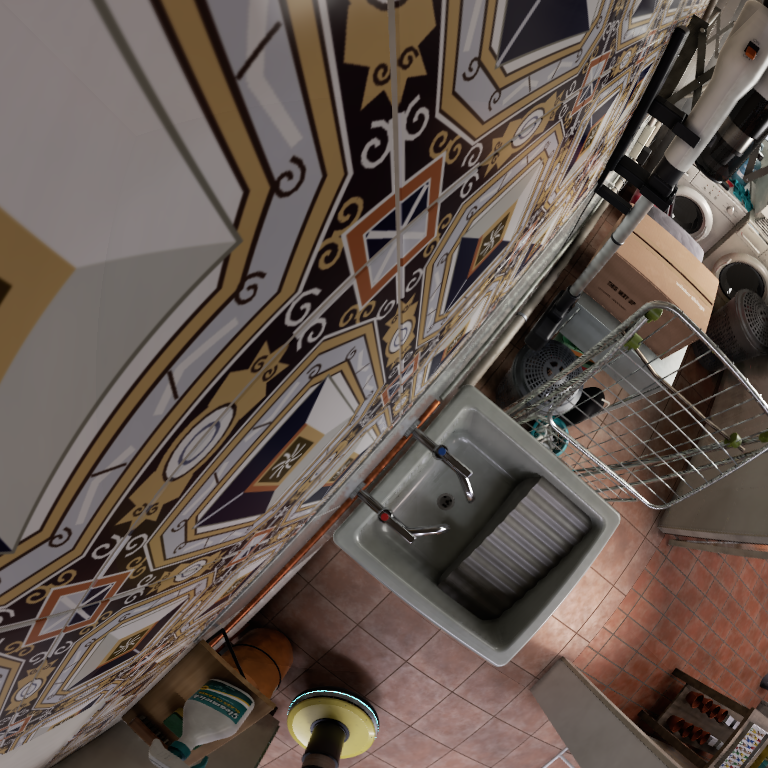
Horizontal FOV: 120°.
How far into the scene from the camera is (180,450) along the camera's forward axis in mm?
113

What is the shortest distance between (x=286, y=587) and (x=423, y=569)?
0.97m

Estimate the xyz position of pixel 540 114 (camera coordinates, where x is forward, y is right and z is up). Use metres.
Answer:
(0.155, 0.089, 0.153)

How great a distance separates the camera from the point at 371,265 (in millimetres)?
139

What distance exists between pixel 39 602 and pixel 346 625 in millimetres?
1931

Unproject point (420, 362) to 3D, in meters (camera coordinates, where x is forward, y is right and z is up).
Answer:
(0.376, 0.038, 0.022)

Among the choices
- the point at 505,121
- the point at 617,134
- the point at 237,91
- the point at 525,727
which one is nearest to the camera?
the point at 237,91

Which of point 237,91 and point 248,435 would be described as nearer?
point 237,91

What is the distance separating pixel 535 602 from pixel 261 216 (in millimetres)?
1193

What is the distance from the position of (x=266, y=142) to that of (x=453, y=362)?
56.2cm

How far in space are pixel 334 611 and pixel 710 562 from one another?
7.892 ft

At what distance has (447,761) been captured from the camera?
1.33m

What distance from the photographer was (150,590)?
0.17 metres

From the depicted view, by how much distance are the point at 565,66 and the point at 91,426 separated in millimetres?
258

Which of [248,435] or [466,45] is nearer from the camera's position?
[466,45]

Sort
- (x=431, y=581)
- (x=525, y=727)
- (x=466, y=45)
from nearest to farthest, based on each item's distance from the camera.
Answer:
1. (x=466, y=45)
2. (x=431, y=581)
3. (x=525, y=727)

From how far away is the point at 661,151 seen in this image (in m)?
1.93

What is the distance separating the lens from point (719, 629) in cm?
136.9

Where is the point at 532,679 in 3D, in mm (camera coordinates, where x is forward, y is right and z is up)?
(1461, 829, -1649)

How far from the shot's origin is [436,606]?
88.8 cm

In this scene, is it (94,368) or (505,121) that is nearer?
(94,368)

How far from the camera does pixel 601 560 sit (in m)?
1.62

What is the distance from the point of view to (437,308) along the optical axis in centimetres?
27.5
